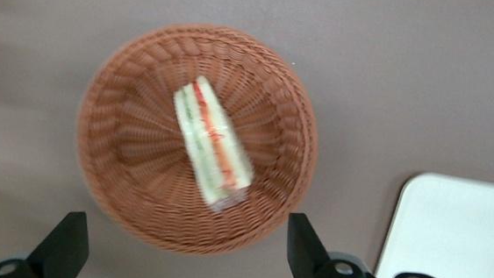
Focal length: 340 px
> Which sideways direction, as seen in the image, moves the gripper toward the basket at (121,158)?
left
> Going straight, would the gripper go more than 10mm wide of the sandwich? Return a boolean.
True
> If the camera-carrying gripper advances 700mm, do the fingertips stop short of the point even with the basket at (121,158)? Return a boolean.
False
